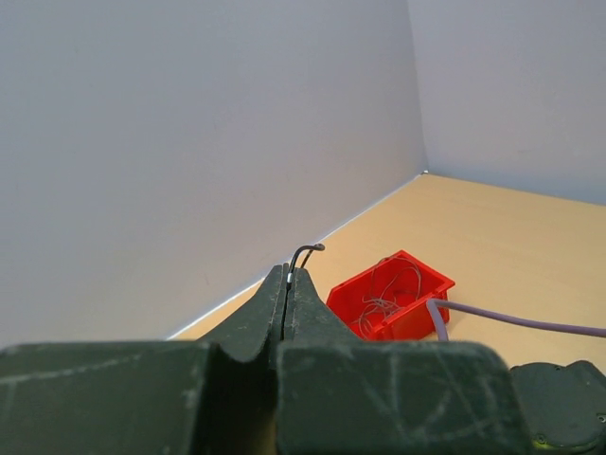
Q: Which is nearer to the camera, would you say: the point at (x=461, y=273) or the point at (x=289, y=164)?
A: The point at (x=461, y=273)
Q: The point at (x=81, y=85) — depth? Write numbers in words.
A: Fifty-one centimetres
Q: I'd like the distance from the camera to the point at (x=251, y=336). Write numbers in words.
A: Eight centimetres
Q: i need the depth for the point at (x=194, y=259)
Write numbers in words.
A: Seventy centimetres
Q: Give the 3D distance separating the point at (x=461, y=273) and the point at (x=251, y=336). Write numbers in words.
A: Sixty-four centimetres
